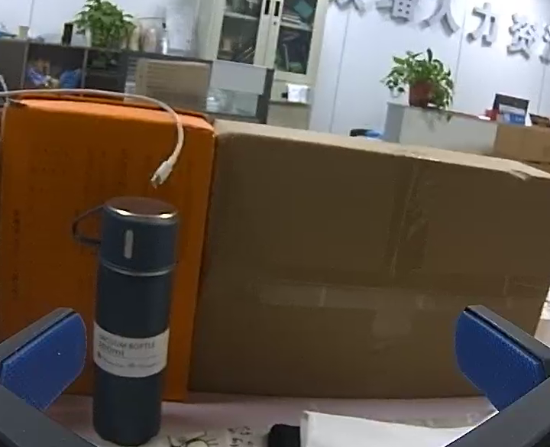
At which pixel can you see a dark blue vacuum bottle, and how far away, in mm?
[131,320], 450 mm

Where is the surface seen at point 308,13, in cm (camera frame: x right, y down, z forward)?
(22.6, -141.6, 369.3)

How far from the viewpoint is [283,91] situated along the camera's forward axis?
3.708 m

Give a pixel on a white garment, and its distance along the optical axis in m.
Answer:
[386,435], 0.510 m

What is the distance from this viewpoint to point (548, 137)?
9.758ft

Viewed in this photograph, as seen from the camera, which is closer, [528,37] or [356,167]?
[356,167]

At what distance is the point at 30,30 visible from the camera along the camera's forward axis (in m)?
3.357

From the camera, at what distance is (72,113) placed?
1.567ft

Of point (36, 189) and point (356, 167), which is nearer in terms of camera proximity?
point (36, 189)

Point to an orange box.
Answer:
[103,198]

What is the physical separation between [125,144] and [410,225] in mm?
294

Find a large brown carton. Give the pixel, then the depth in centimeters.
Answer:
(378, 259), 58.2 centimeters

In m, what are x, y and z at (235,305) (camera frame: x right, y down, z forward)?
(-0.039, 0.082, 0.569)

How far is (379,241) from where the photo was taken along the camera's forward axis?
57.7 centimetres

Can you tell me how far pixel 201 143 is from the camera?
0.507 meters

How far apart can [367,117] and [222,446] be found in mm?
4103

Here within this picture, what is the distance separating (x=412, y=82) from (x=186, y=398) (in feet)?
8.797

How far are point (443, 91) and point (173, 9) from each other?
1.911 m

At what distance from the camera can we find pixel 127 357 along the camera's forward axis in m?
0.458

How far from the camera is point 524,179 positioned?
1.943 ft

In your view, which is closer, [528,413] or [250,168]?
[528,413]
